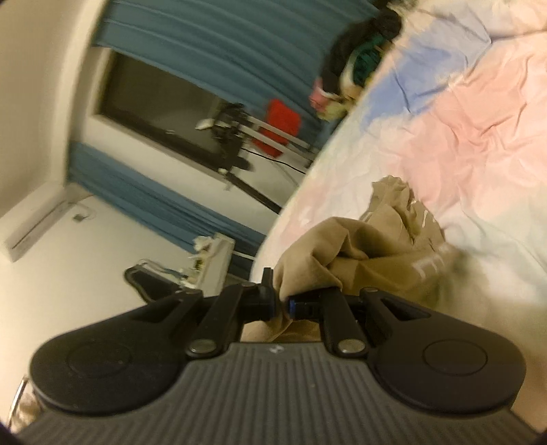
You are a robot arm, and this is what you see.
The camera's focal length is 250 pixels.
I want to know how far pixel (302,106) is from the camera. (in metres) No need to be exact. Reply in plain English.
Answer: Depth: 1.6 m.
Tell me how far into the scene pixel (315,14) sits, measured from the camera. (in metres) No need to be exact. Reply in plain English.
Answer: That's 1.2 m.
What's the length of the vector from pixel (175,152) to pixel (359,93)? (in metres) No need to be exact. Reply in plain English.
Answer: Close to 1.6 m.
Which has the larger distance to the camera, pixel (359,93) or pixel (288,44)? Reply in plain English.
Answer: Pixel (288,44) is further.
Compute the norm of the vector from pixel (302,106) to pixel (315,14). (in metres) No need to be exact. Reply in plain English.
Answer: They're about 0.7 m apart.
